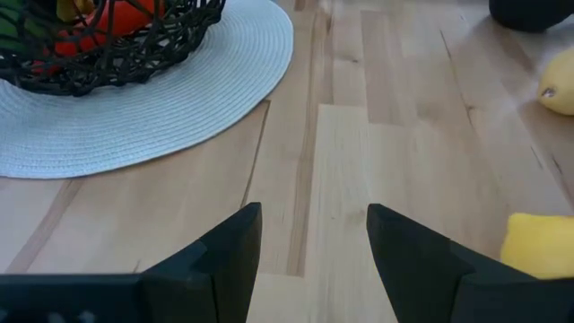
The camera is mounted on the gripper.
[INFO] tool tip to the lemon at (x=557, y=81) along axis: 0.154 metres
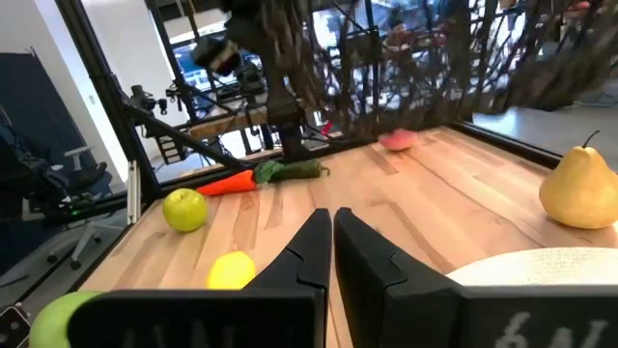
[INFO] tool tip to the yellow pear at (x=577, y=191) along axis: 0.203 metres
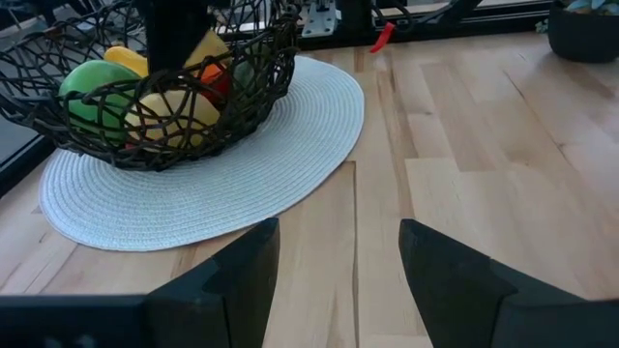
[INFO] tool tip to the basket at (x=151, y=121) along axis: 0.165 metres
